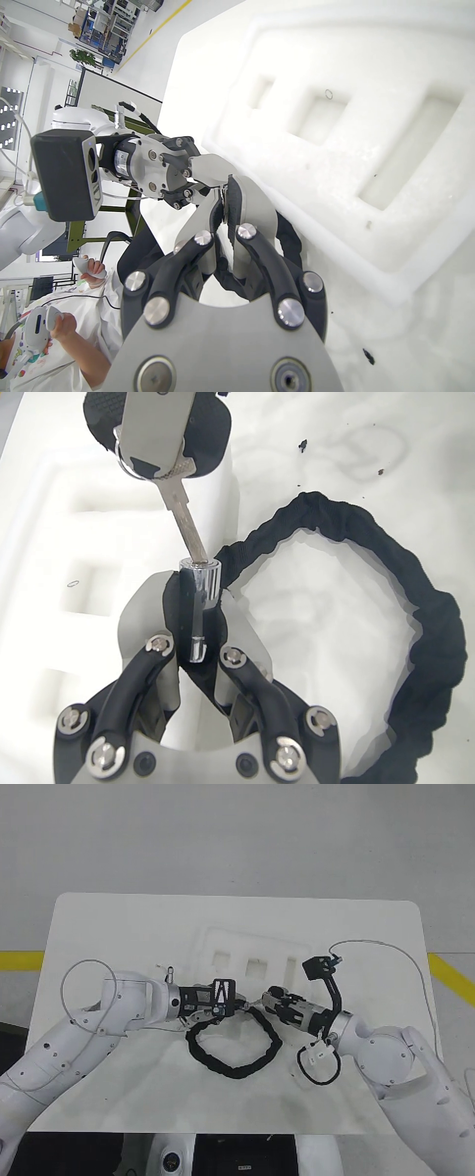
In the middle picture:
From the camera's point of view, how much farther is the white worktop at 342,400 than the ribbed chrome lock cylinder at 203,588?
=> Roughly 5.8 inches.
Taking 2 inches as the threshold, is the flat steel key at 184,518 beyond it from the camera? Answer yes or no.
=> Yes.
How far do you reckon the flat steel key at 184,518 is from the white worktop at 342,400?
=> Roughly 10.1 inches.
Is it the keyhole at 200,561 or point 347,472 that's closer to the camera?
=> The keyhole at 200,561.
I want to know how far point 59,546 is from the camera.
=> Roughly 8.0 inches.
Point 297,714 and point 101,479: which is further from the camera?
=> Point 101,479.
